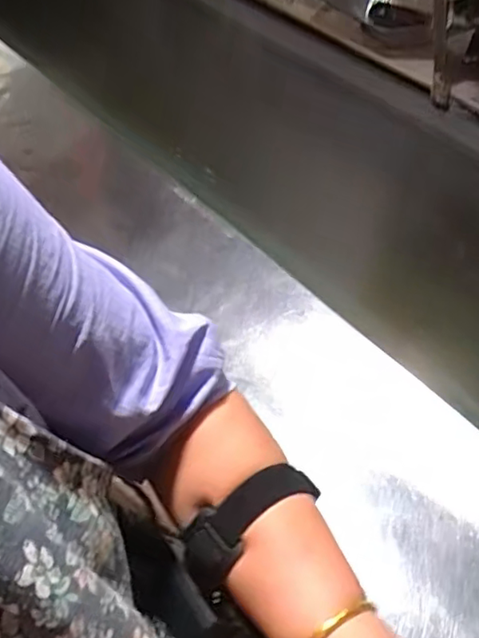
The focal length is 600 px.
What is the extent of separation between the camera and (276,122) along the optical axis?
1103 mm

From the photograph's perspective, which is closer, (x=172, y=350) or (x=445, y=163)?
(x=172, y=350)

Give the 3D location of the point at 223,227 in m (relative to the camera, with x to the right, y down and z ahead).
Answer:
(-0.018, -0.111, 0.737)

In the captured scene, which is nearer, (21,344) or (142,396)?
(21,344)

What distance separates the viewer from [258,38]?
1.120 m

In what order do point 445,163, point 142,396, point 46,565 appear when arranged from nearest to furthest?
point 46,565 → point 142,396 → point 445,163

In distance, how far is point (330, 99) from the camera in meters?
0.958

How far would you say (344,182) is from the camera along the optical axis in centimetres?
102.5

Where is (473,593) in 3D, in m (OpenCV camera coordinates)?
(0.184, 0.217, 0.457)

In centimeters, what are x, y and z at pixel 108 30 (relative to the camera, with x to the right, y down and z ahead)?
(-31.9, -70.7, 152.0)

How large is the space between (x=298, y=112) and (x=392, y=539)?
2.503 feet

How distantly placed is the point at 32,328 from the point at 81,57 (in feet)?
5.058

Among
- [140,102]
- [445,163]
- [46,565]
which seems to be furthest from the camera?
[140,102]

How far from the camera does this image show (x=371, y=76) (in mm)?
990

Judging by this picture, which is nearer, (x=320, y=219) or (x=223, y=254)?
(x=223, y=254)

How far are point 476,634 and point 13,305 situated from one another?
413 mm

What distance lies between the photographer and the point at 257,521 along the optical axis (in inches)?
12.96

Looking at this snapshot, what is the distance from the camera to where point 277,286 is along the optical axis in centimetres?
66.4

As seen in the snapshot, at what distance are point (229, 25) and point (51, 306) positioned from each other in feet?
3.591

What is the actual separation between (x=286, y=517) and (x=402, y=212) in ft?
2.429

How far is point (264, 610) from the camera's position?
31.2cm

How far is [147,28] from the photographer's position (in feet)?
4.684

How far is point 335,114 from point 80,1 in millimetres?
913
